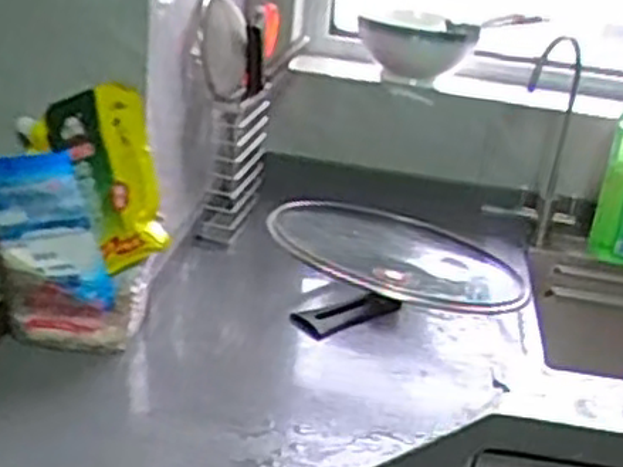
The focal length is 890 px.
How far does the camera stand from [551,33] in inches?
55.42

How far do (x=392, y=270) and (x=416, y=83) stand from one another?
1.391 feet

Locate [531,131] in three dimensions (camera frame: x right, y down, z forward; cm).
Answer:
(34.5, -16.0, 138.5)

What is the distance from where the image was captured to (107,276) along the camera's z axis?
90.7 cm

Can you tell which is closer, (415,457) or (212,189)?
(415,457)

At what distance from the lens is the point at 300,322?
3.375 ft

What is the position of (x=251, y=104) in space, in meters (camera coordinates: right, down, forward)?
(-0.076, -0.166, 1.157)

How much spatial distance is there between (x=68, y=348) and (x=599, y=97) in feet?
3.086

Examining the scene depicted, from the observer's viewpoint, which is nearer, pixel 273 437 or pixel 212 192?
pixel 273 437

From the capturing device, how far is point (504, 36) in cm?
135.1

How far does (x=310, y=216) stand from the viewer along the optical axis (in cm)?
115.7

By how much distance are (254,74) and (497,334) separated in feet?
1.595

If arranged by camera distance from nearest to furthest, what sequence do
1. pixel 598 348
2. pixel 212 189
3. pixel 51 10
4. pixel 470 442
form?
pixel 470 442 → pixel 51 10 → pixel 212 189 → pixel 598 348

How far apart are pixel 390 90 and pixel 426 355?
0.550m

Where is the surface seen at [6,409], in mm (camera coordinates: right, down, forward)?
(-283, 164, 840)

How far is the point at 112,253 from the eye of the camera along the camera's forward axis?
0.919 meters

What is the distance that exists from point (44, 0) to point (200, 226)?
350 millimetres

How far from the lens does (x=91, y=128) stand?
0.937m

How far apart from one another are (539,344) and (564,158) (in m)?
0.477

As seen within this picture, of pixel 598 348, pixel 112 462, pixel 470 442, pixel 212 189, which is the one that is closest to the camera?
pixel 112 462

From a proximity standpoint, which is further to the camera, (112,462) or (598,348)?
(598,348)

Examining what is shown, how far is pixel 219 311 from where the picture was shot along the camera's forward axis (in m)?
1.207

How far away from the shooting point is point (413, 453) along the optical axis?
2.736 feet
